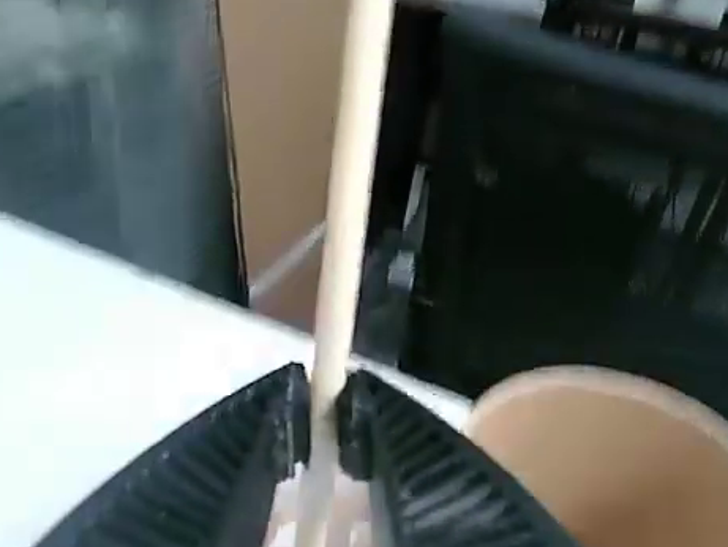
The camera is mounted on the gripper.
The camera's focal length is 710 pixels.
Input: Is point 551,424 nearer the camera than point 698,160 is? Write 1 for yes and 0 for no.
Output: 1
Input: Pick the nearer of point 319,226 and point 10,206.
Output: point 10,206
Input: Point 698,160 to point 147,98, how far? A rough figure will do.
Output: 0.78 m
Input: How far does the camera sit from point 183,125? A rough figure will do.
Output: 1.07 m
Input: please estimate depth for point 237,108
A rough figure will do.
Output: 1.04 m
